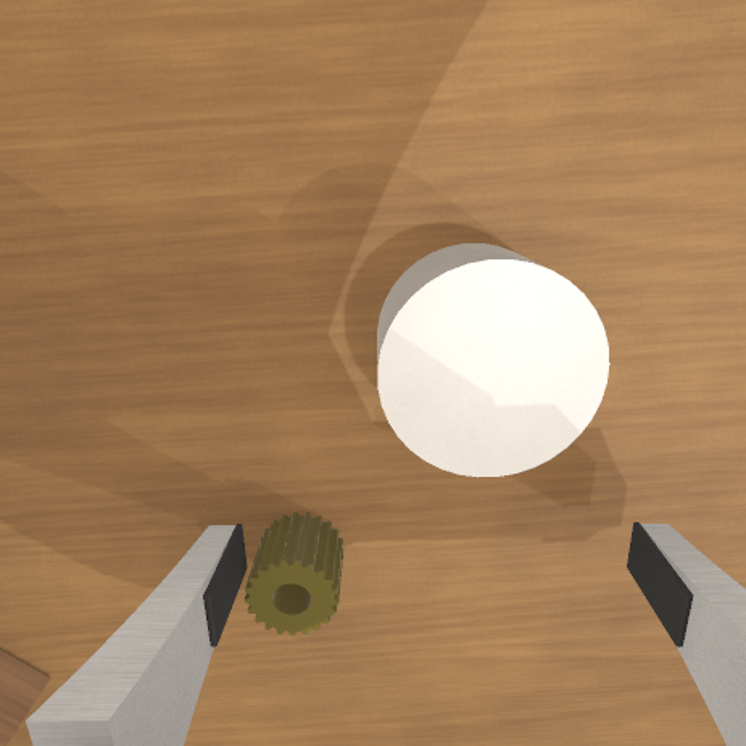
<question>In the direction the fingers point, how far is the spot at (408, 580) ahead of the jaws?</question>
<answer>1.3 cm in the pointing direction.</answer>
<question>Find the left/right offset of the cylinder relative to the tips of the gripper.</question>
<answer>Approximately 0.7 cm right.</answer>
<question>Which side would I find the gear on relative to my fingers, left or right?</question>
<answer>I'm going with left.</answer>
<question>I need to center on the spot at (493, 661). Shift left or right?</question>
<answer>Pretty sure it's right.</answer>
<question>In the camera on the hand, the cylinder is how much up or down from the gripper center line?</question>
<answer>The cylinder is 5.4 cm up.</answer>
